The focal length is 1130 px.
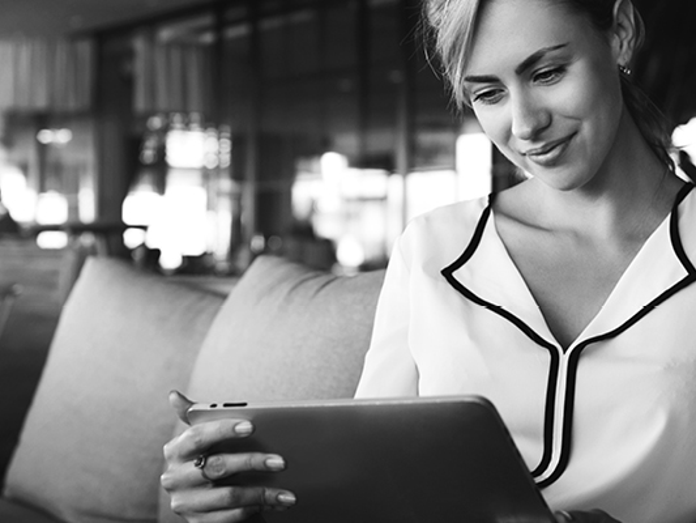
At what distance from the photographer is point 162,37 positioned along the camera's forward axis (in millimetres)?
10191

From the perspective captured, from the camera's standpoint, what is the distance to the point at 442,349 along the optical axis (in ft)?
3.54

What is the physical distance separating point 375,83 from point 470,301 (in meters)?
8.05

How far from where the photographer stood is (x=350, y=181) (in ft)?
30.4

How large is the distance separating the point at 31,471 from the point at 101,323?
0.27m

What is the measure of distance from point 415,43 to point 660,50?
138 inches

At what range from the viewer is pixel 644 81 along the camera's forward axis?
13.8 ft

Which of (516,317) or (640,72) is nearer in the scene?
(516,317)

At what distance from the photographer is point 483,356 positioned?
1.06 meters

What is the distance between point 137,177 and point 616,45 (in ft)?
33.6

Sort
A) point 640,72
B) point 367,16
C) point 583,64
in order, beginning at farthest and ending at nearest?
1. point 367,16
2. point 640,72
3. point 583,64

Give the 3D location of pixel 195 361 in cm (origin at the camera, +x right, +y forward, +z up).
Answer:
(-23, 168, -15)

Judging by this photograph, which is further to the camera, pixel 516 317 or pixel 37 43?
pixel 37 43

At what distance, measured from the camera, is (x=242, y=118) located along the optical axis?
993 centimetres

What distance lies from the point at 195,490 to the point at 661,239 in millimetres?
500

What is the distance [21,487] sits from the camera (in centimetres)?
184

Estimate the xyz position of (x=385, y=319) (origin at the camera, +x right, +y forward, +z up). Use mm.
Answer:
(39, 1162, -60)

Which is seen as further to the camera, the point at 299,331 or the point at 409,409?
the point at 299,331

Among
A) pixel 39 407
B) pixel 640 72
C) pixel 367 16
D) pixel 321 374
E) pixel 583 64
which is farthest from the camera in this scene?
pixel 367 16

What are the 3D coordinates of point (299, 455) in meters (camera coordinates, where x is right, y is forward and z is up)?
(-0.04, 0.91, -0.16)

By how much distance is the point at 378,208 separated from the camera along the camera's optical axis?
29.9ft

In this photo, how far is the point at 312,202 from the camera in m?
9.64

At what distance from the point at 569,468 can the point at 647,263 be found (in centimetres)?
21
